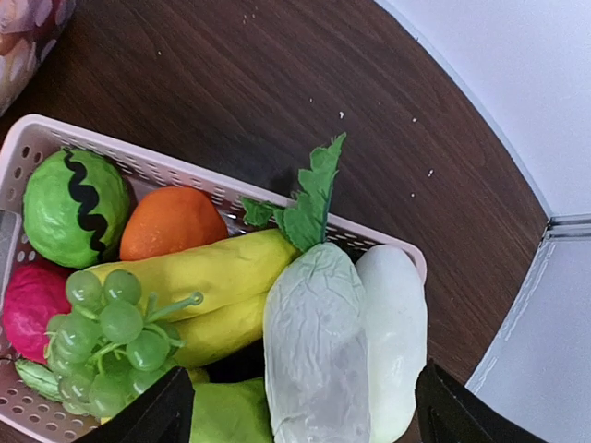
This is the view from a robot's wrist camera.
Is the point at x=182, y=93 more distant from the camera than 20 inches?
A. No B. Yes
A
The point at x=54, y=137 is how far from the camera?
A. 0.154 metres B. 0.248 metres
A
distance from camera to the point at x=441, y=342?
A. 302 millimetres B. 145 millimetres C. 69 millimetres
A
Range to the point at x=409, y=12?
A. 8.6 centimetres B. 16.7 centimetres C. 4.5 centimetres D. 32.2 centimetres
D
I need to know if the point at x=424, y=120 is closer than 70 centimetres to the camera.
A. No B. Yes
B
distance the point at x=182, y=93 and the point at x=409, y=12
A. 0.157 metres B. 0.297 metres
B
